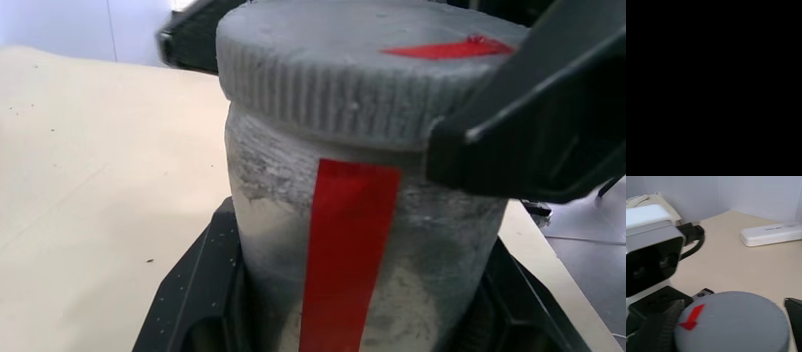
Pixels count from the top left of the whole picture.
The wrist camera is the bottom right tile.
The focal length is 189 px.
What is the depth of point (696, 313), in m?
0.090
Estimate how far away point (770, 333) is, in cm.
7.7
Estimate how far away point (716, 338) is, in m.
0.078
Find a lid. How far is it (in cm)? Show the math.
Position in the image: (732, 338)
Endpoints: (676, 339), (789, 339)
Size in pixels = 789 - 676 = 113 px
True size: about 4.7 cm
Distance from the camera = focal length * true size / size in pixels = 189 * 4.7 / 113 = 7.9 cm
